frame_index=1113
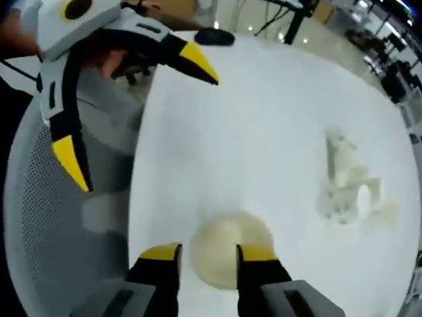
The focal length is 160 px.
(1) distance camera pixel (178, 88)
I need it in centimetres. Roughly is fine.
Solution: Estimated at 28 cm.
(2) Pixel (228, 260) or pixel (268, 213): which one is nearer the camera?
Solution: Pixel (228, 260), by the look of it.
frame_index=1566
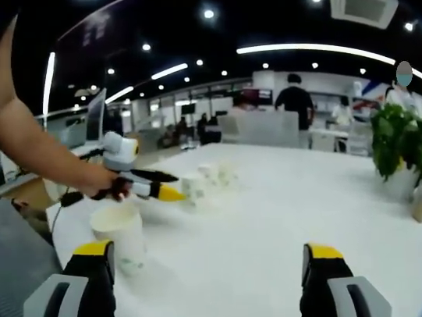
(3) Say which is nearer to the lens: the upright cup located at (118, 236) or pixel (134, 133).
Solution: That would be the upright cup located at (118, 236).
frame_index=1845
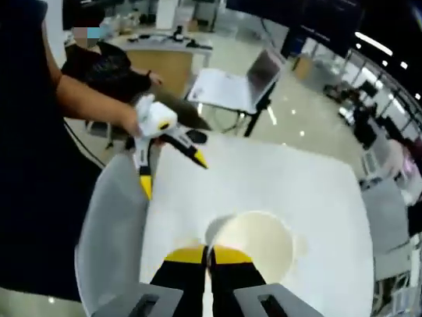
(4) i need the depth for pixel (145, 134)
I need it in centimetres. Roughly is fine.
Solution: I'd estimate 31 cm.
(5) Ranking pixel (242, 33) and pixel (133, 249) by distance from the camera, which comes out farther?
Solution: Pixel (242, 33), by depth.
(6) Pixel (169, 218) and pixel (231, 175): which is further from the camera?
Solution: That would be pixel (231, 175).
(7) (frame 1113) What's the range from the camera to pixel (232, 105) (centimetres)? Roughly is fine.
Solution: The depth is 28 cm.
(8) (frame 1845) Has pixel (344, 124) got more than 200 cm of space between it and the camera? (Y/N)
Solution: Y
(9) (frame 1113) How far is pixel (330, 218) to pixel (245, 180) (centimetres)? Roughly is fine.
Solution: Roughly 16 cm.
